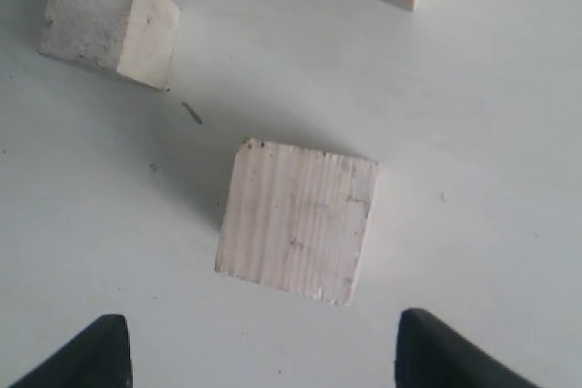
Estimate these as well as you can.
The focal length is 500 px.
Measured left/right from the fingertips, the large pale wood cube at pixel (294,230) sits 12 mm to the right.
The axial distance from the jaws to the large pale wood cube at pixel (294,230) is 57 mm.
